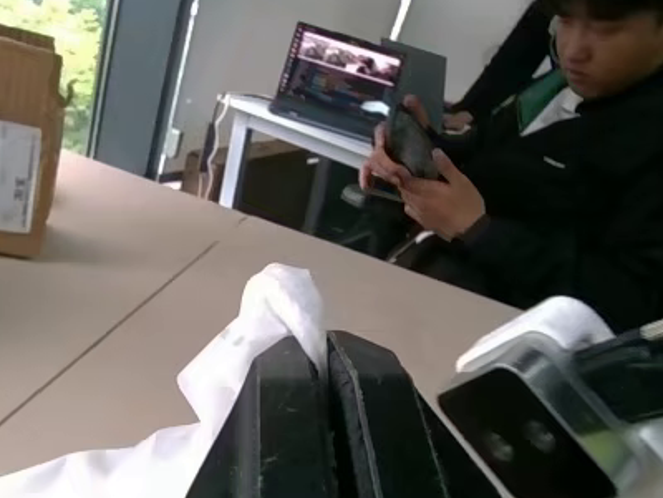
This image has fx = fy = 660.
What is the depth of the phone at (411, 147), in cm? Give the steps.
Physical size: about 9.2 cm
Edges: (388, 119), (436, 177)
Size in pixels = sqrt((436 - 388)^2 + (177 - 119)^2) = 75 px
Distance = focal length * physical size / size in pixels = 660 * 9.2 / 75 = 81.0 cm
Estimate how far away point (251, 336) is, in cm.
12.5
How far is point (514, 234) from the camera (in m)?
0.808
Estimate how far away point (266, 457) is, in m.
0.067
